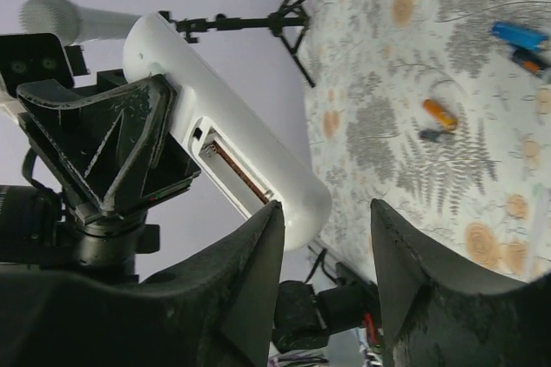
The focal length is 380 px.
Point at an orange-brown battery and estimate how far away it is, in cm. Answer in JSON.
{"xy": [432, 106], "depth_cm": 33.6}
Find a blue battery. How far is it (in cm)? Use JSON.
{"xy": [521, 36], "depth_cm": 23.3}
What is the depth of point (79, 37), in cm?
38.6
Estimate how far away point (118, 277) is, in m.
0.313
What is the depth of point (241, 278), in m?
0.080
